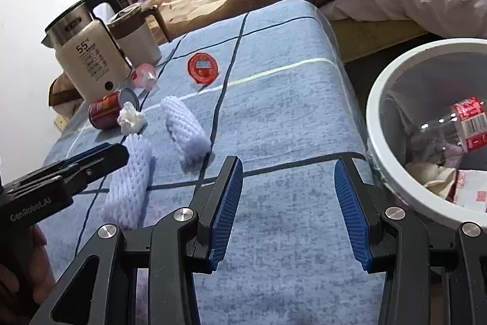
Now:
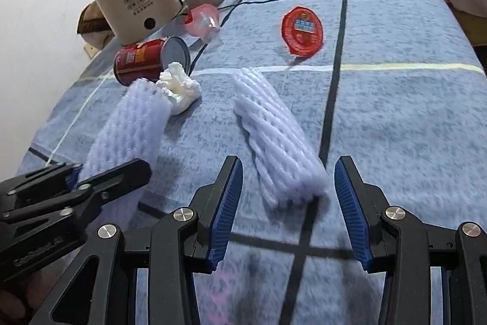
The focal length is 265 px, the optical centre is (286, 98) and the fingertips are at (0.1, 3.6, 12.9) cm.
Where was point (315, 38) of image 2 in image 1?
[212, 71]
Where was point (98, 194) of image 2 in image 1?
[83, 170]
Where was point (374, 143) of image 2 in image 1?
[241, 120]
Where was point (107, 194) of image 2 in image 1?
[90, 171]
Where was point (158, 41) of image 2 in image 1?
[116, 92]
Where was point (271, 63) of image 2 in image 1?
[187, 93]
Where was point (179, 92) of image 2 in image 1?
[132, 120]
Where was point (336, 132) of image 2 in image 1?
[220, 120]
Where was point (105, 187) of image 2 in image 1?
[89, 165]
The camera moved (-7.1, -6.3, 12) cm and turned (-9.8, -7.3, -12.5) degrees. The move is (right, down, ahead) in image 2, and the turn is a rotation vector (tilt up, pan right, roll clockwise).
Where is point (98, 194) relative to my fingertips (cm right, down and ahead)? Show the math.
In image 1: (83, 170)
Lens distortion: too large to triangulate
Estimated depth ≈ 11.5 cm
Right of the camera ≈ -10.7 cm
Down from the camera ≈ 5.5 cm
From the fingertips = (right, down, depth) − fingertips = (-10.7, 5.5, 11.5) − (0.1, 3.6, 12.9) = (-10.8, 1.9, -1.4) cm
Between the fingers? no
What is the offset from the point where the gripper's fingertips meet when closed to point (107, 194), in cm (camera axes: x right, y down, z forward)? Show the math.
In image 1: (90, 171)
Lens distortion: too large to triangulate
Estimated depth ≈ 12.0 cm
Right of the camera ≈ -10.4 cm
Down from the camera ≈ 5.6 cm
From the fingertips = (right, down, depth) − fingertips = (-10.4, 5.6, 12.0) − (0.1, 3.6, 12.9) = (-10.5, 2.0, -0.9) cm
Between the fingers? no
